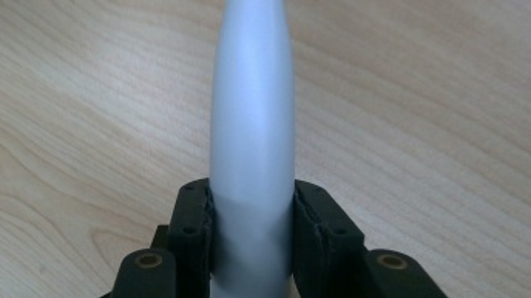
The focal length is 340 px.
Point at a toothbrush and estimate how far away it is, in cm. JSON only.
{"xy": [252, 139], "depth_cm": 8.6}
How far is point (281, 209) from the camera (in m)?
0.090
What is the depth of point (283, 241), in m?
0.090
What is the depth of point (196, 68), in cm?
15.0
